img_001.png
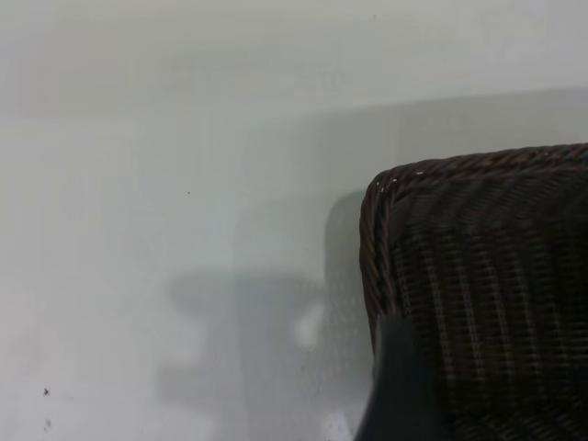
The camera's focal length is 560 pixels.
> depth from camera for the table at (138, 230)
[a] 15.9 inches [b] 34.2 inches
[a]
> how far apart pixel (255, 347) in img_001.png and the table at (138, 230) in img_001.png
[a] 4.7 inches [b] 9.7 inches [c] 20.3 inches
[a]
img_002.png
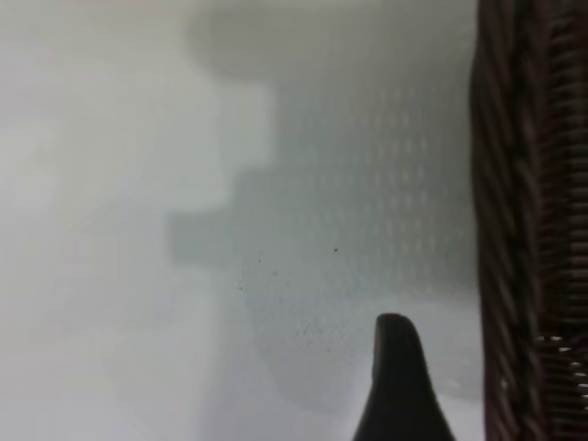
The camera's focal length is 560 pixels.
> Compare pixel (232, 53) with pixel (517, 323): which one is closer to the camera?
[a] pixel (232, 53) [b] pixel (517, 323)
[b]
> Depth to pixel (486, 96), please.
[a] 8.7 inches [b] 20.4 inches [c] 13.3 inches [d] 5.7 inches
[d]
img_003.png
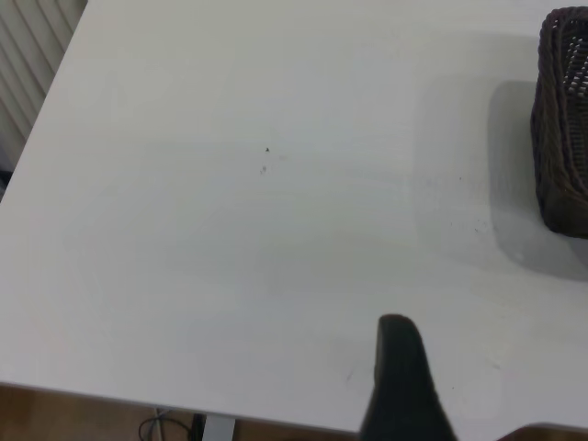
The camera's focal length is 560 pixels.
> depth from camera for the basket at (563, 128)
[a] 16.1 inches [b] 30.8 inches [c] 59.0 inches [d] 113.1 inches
[a]
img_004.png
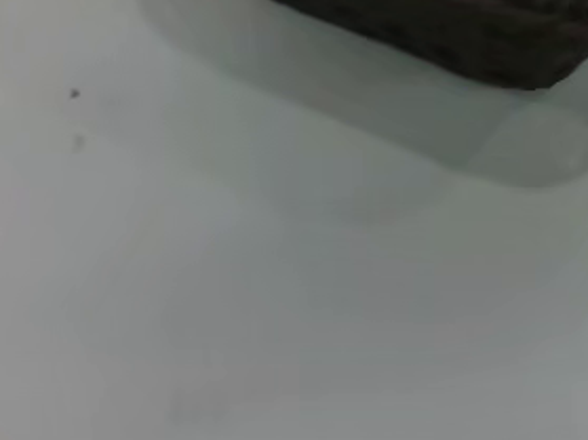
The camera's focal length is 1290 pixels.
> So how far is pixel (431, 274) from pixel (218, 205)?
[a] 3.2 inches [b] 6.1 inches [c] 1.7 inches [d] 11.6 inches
[a]
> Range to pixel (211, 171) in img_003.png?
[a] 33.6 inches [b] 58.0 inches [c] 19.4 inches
[c]
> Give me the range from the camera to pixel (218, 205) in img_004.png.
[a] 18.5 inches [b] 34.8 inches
[a]
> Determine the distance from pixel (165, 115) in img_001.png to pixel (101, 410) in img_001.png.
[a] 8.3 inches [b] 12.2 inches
[a]
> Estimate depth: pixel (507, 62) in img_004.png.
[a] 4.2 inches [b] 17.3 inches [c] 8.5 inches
[b]
